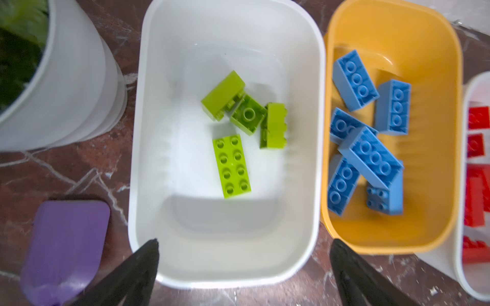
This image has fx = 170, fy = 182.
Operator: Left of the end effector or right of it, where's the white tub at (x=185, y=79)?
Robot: left
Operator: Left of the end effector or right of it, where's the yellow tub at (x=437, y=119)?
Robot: right
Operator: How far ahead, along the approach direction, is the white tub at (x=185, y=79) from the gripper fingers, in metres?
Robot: 0.158 m
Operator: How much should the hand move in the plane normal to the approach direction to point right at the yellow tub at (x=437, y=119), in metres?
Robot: 0.233 m to the right and 0.029 m up
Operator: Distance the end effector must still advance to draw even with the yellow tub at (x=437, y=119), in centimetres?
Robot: 13.5 cm
